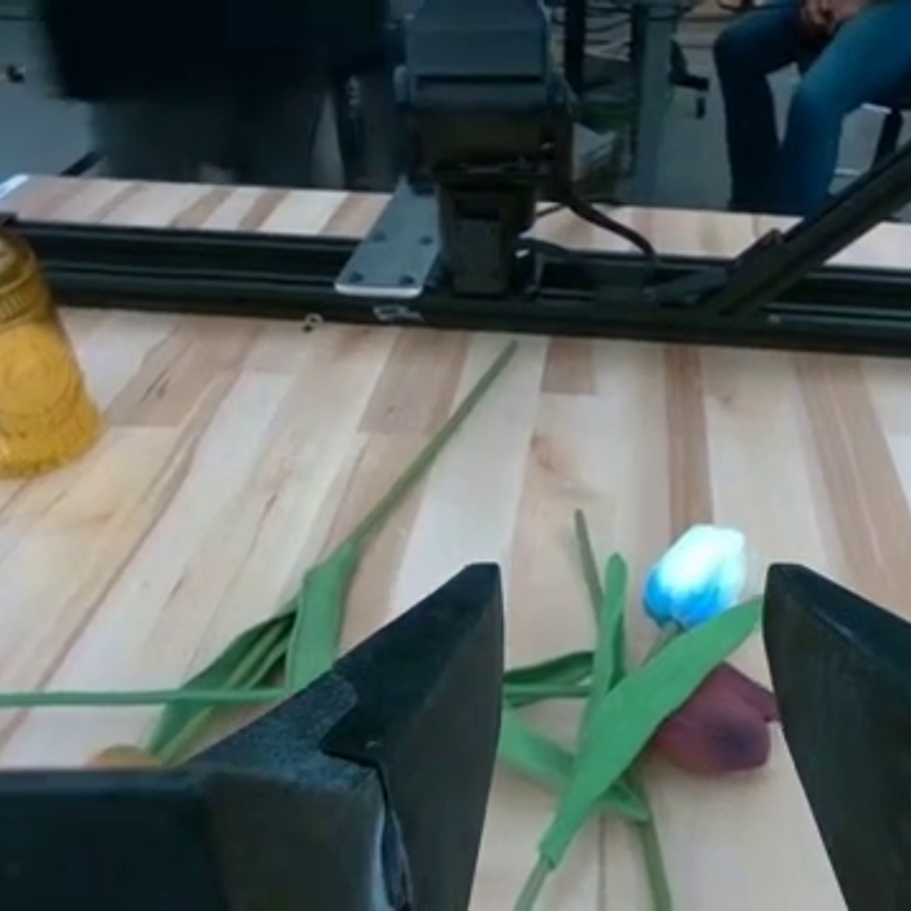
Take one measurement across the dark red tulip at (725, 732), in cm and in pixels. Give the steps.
Physical size: about 3.2 cm
Opposite edges: (689, 700), (762, 766)
Size in the image = sqrt((762 - 689)^2 + (766 - 700)^2) = 98 px
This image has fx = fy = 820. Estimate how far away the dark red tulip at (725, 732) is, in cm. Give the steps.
Distance = focal length * physical size / size in the image = 820 * 3.2 / 98 = 26.8 cm
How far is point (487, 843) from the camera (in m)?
0.252
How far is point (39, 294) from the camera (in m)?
0.356
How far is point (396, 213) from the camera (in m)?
0.541
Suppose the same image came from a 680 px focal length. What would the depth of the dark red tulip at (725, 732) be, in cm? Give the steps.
Distance = focal length * physical size / size in the image = 680 * 3.2 / 98 = 22.2 cm
